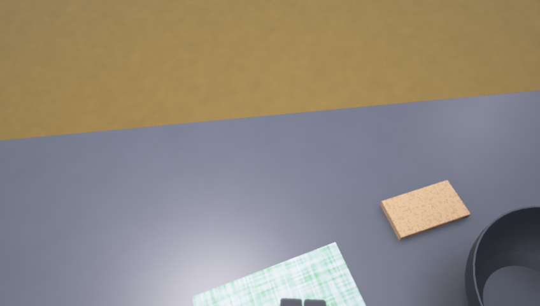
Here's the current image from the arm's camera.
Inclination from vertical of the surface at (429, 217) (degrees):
90
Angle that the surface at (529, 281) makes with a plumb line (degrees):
90
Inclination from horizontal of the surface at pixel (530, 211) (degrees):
86
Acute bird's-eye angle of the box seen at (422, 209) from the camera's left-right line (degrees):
17
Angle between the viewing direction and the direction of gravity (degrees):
34
